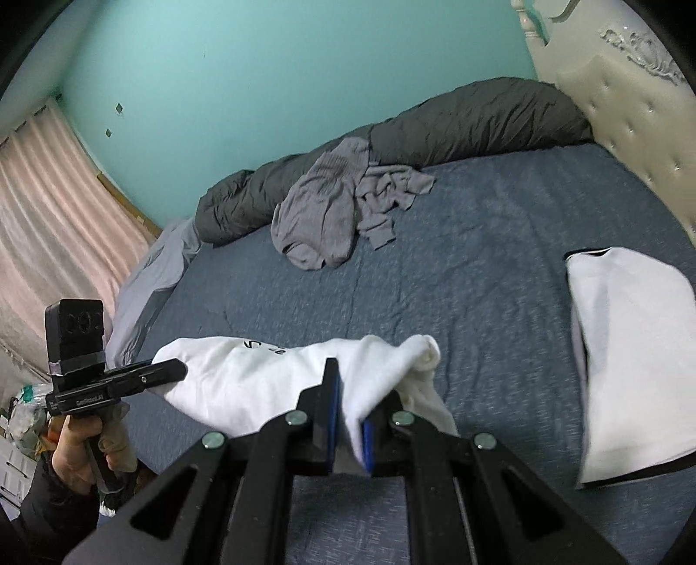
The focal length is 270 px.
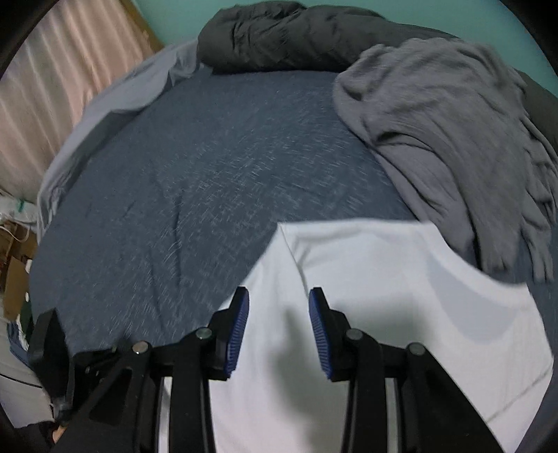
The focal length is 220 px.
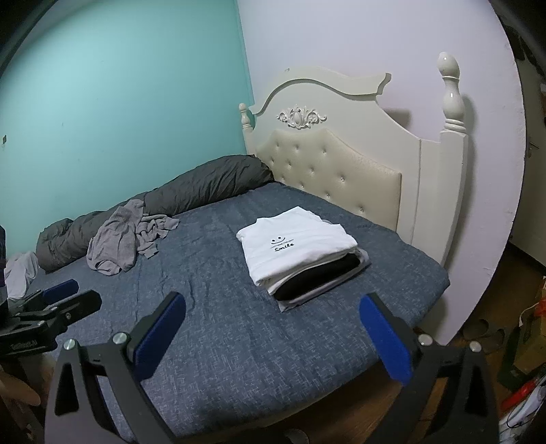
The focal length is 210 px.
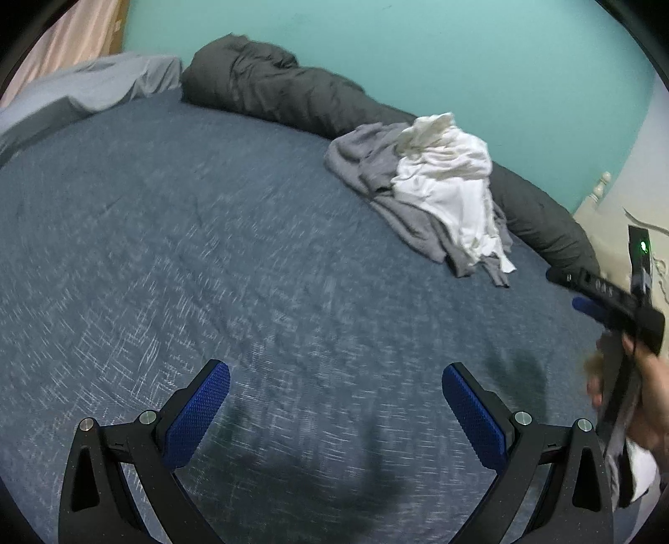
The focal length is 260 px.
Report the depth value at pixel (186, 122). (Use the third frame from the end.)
16.8 inches
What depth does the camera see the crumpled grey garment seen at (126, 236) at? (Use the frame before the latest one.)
33.0 inches
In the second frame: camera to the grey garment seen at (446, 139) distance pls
6.8 inches
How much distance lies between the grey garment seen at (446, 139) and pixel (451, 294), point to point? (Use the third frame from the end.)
6.8 inches
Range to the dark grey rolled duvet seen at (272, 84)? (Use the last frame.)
20.1 inches
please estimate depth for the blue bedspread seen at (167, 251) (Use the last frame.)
8.8 inches
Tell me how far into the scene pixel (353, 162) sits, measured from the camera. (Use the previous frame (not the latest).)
25.8 inches
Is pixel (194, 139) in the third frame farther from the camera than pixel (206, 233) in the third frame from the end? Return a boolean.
True
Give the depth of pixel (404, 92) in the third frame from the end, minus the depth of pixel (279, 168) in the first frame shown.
-34.1 inches
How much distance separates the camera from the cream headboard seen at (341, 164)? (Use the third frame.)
28.0 inches
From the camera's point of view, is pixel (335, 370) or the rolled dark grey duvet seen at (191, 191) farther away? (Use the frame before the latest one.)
The rolled dark grey duvet seen at (191, 191)
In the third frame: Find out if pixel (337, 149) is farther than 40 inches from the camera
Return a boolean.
False
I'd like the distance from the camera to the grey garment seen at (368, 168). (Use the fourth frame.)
17.2 inches
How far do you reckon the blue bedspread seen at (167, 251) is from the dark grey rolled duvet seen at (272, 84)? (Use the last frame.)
22.5 inches
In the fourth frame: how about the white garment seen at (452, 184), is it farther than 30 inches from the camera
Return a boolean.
False
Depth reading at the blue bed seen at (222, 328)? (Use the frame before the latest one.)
17.8 inches
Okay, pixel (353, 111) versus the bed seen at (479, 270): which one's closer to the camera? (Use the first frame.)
The bed seen at (479, 270)
